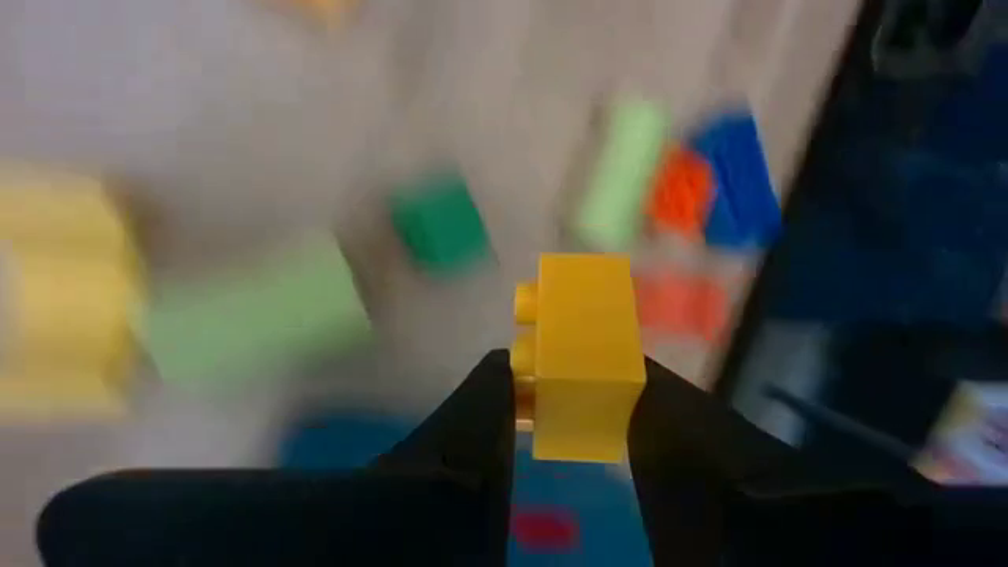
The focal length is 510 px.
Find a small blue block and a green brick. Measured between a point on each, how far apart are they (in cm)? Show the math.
Small blue block: at (744, 221), depth ~ 25.0 cm
Green brick: at (435, 214), depth ~ 17.0 cm
Gap across the image ~ 14.0 cm
Depth gap = 25.0 - 17.0 = 8.0 cm
Straight-line distance = sqrt(gap across the image**2 + depth gap**2) = sqrt(14.0**2 + 8.0**2) = 16.1 cm
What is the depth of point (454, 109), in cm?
19.5
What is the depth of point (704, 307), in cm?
24.8
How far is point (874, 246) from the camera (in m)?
0.352
